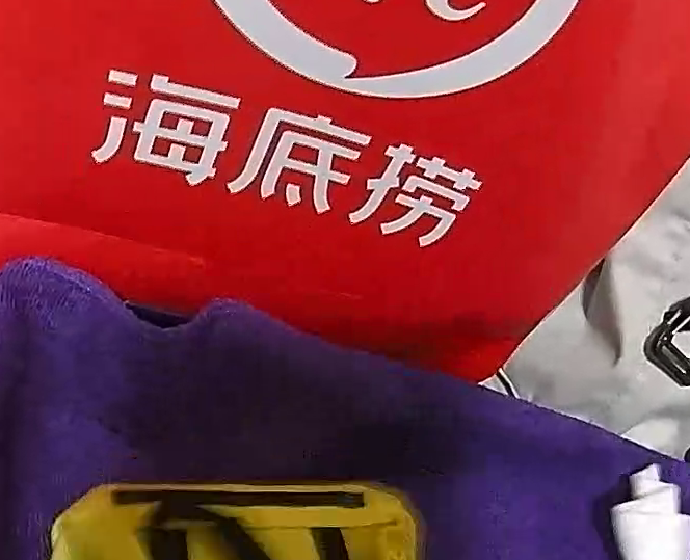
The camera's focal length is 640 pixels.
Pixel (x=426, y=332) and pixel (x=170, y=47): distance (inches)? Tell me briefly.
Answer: 4.8 inches
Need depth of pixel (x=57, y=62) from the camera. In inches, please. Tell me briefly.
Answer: Roughly 4.9 inches.
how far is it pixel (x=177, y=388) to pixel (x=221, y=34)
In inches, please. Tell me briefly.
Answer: My estimate is 3.9 inches.
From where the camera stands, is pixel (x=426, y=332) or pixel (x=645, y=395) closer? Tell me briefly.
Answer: Pixel (x=426, y=332).
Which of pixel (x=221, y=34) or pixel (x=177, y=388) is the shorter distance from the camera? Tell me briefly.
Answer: It looks like pixel (x=221, y=34) is nearer.
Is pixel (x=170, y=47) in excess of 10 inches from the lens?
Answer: No
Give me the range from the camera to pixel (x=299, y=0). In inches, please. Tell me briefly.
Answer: Somewhere near 5.0 inches.
